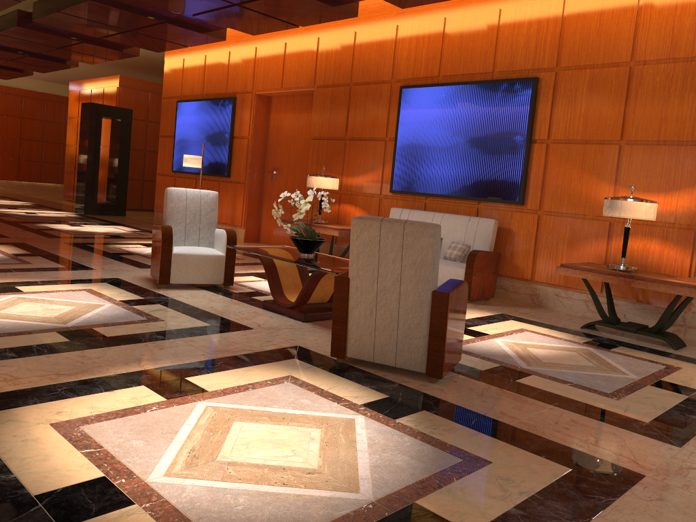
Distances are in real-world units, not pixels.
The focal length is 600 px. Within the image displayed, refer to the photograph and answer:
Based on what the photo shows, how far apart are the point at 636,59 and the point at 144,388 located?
5.62 metres

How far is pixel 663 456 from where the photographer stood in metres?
2.85

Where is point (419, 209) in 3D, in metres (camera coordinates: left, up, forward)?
(-0.95, 0.37, 7.99)

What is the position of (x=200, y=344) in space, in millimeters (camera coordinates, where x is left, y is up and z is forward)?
(972, -713, 3977)

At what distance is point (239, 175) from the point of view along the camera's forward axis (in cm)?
1079

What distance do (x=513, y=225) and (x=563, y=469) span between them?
4695mm

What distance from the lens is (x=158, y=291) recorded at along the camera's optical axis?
5635 millimetres

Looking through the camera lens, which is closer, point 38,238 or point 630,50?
point 630,50

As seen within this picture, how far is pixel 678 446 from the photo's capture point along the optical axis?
3.00m

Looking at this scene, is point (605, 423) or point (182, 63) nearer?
point (605, 423)

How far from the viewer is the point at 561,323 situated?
234 inches

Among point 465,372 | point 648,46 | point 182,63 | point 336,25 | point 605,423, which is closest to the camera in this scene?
point 605,423

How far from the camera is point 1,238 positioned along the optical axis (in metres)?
8.21

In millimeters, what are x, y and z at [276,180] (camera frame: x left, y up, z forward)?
(1255, 998, 10646)

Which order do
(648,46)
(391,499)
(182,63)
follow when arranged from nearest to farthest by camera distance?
1. (391,499)
2. (648,46)
3. (182,63)

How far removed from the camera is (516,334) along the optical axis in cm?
527

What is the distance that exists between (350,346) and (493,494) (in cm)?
162

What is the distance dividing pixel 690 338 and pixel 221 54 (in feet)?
29.5

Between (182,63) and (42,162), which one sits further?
(42,162)

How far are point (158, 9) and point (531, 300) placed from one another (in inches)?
251

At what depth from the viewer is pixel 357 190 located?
8785 millimetres

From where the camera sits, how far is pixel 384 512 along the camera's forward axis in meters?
2.10

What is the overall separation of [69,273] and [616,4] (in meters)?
6.27
